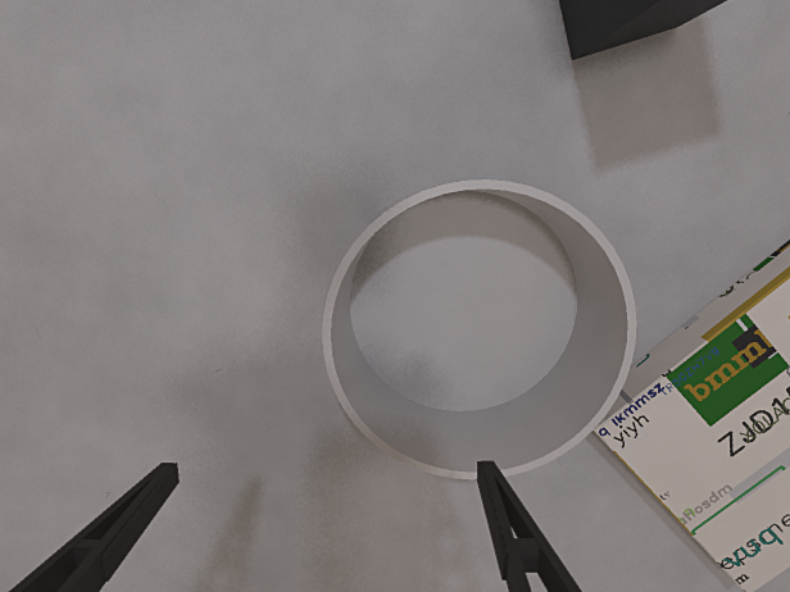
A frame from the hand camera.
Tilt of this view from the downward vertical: 13 degrees
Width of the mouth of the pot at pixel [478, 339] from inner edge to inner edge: 10.8 centimeters
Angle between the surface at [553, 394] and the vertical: 3 degrees
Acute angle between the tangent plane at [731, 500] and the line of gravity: 90 degrees
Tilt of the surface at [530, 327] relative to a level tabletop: 0 degrees
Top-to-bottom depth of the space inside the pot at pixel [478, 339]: 4.8 centimeters
